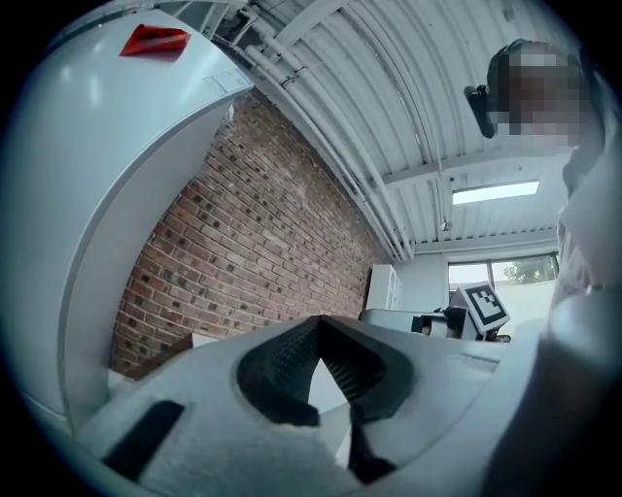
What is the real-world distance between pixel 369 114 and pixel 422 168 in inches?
34.73

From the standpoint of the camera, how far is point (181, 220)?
586 millimetres

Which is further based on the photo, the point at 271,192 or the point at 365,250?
the point at 365,250

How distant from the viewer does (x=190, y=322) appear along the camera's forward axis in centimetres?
57.0

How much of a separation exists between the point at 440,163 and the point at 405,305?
2.435 m

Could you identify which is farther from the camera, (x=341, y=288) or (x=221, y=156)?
(x=341, y=288)

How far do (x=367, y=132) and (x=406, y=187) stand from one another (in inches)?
37.53

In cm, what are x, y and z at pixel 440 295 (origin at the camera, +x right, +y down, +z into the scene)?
(230.5, 89.6, 215.1)

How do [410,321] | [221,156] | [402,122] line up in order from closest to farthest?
1. [410,321]
2. [221,156]
3. [402,122]

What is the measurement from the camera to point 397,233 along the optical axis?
2385 millimetres

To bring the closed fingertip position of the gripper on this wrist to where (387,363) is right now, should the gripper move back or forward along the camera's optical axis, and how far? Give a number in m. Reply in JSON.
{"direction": "back", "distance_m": 0.058}

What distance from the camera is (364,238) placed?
2.039m

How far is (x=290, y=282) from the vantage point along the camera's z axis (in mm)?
1056

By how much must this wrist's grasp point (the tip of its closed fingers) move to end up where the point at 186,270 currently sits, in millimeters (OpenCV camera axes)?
(-653, 63, 482)

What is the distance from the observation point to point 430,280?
2409 millimetres

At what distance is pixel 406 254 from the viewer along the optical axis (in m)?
2.687

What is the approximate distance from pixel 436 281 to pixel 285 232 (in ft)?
9.620

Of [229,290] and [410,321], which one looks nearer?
[410,321]

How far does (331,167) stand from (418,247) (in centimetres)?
251.8

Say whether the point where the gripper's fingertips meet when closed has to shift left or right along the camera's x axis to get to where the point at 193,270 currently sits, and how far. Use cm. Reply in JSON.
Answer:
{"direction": "left", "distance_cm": 62.5}

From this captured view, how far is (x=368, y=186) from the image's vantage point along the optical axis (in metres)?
1.608

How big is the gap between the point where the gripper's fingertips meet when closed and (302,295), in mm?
1083

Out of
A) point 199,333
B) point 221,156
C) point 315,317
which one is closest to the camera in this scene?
point 315,317

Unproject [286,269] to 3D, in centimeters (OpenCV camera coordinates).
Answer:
(-21.0, 16.2, 104.3)

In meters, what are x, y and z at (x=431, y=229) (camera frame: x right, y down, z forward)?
(2.200, -0.331, 2.344)

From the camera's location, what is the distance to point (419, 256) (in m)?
2.766

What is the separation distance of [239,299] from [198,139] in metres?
0.792
